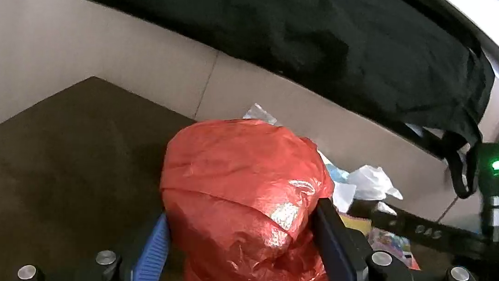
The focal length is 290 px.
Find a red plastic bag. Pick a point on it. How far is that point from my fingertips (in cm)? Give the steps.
Where the fingertips would meet: pixel (242, 200), depth ≈ 13.1 cm
Red plastic bag: pixel (243, 186), depth ≈ 9.9 cm
Ahead = object depth − fingertip depth = 9.9 − 13.1 = -3.2 cm
Right of the fingertips ≈ 0.0 cm
Down from the fingertips ≈ -1.4 cm
Distance = √(ahead² + right² + down²) = √((-3.2)² + 0.0² + (-1.4)²) = 3.5 cm
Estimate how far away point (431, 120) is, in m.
0.322
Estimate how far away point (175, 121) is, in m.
0.348
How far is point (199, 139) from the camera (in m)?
0.118
